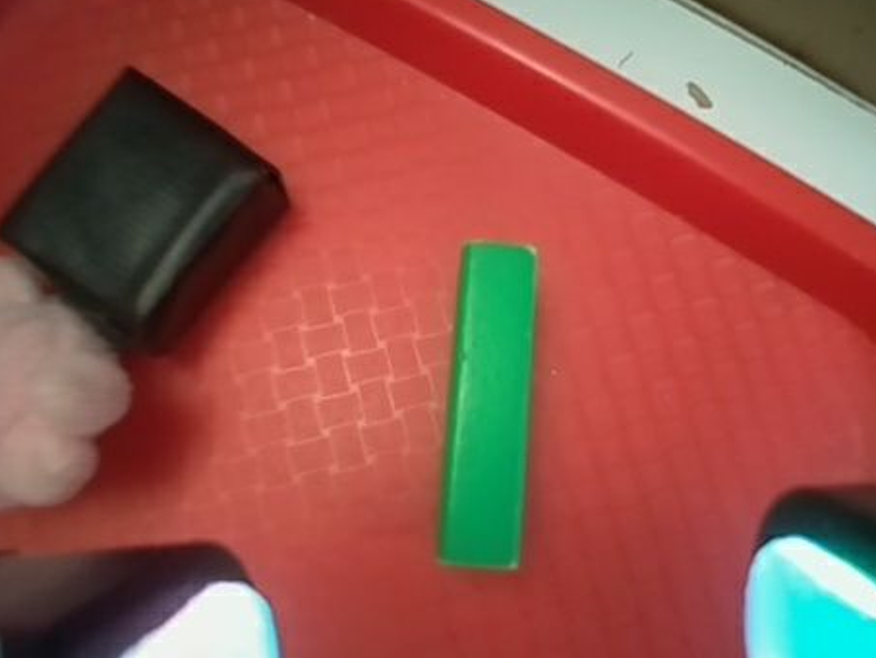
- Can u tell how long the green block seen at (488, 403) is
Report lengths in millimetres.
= 64
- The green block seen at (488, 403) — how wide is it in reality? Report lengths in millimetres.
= 16
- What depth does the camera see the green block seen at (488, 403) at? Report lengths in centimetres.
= 12.7
